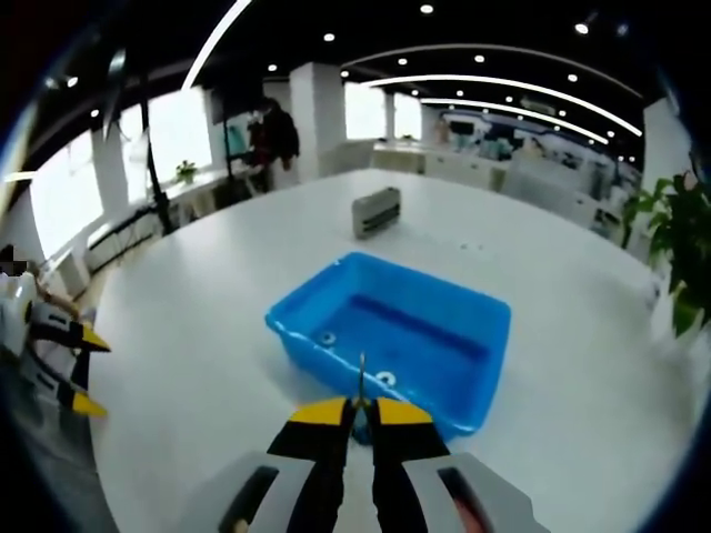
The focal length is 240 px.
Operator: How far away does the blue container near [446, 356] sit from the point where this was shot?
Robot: 19.5 cm
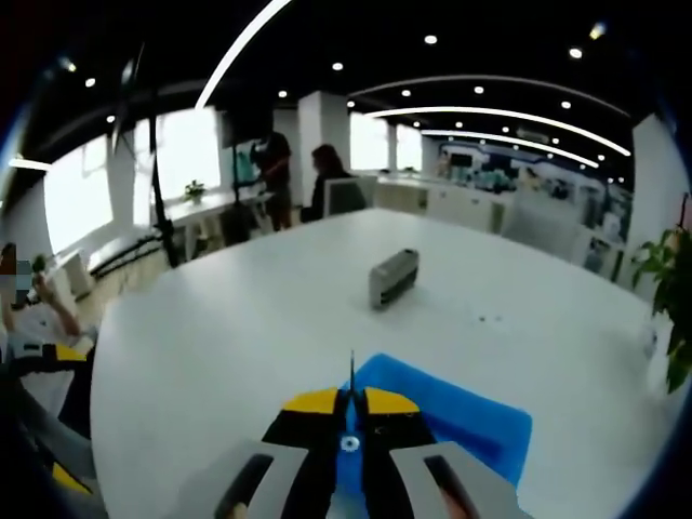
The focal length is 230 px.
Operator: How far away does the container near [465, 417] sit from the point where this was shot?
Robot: 16.3 cm
